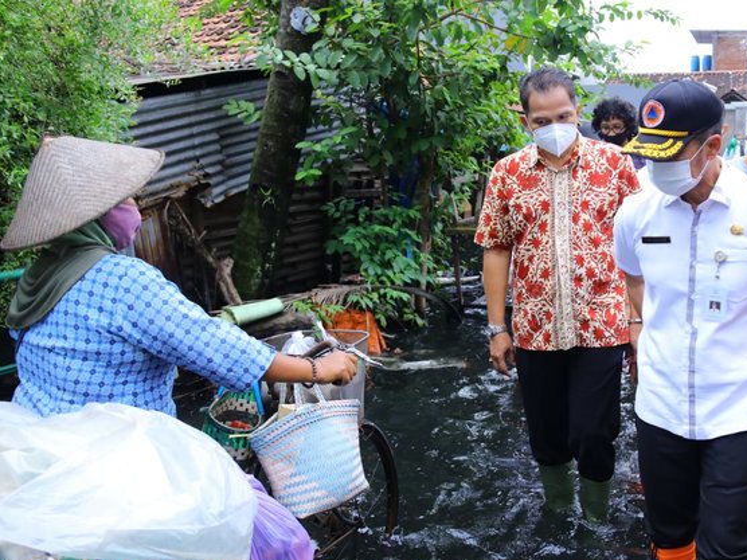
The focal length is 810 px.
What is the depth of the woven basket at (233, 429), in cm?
359.0
